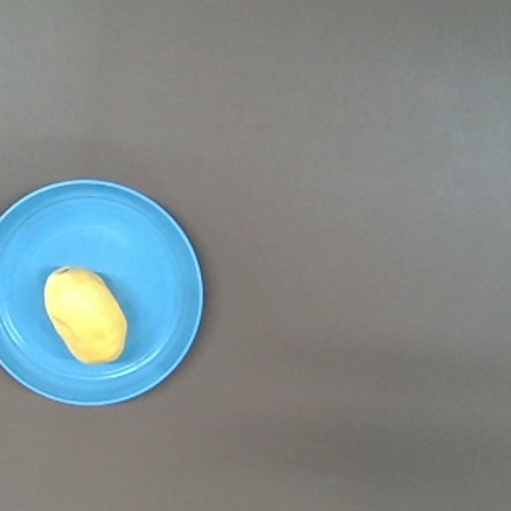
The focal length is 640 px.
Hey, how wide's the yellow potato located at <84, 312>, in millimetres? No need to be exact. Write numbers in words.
fifty-five millimetres
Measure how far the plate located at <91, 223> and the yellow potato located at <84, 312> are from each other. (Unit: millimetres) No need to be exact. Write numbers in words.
eighty-five millimetres
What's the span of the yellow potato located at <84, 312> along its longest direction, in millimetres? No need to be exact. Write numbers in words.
eighty-eight millimetres
